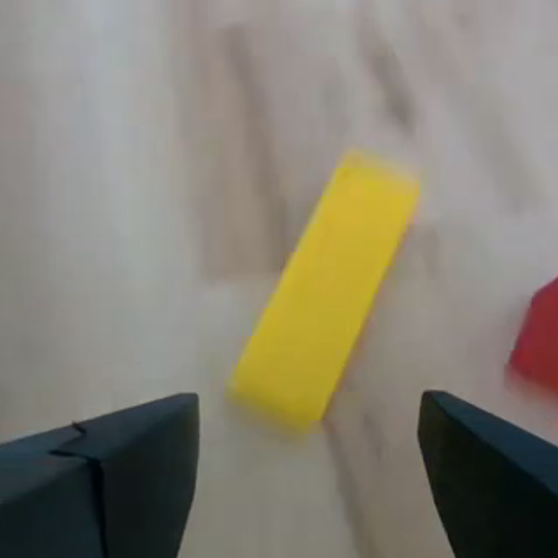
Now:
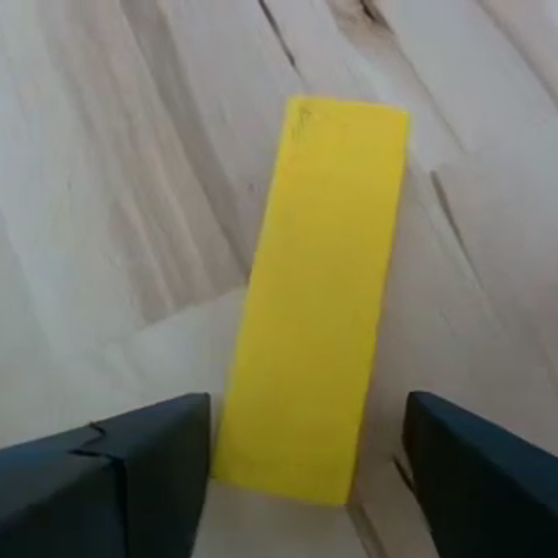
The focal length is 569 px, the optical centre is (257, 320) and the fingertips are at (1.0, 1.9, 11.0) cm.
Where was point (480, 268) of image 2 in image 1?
[443, 302]
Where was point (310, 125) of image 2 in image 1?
[347, 185]
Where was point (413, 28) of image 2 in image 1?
[433, 128]
